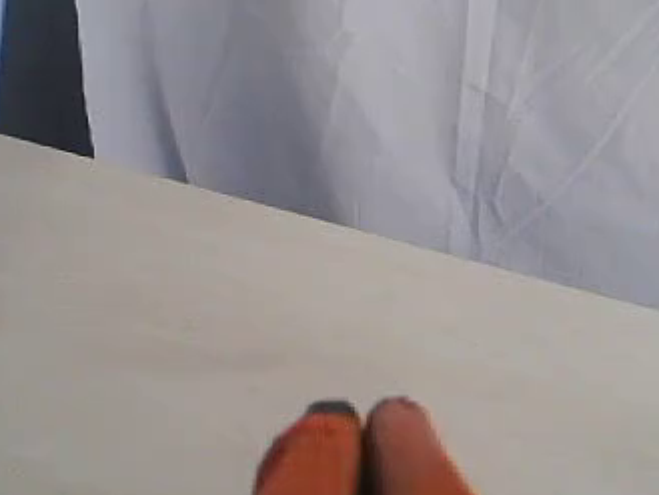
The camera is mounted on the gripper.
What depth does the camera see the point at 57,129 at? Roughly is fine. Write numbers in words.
One hundred eleven centimetres.
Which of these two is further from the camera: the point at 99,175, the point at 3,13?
The point at 3,13.
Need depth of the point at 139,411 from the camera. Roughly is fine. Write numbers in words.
Forty-six centimetres.
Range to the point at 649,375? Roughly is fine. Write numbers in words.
Sixty-one centimetres.
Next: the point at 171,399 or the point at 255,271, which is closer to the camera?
The point at 171,399.
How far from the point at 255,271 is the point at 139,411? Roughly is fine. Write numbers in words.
Seventeen centimetres.
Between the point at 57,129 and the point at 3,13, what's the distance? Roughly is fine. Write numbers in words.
Fourteen centimetres.
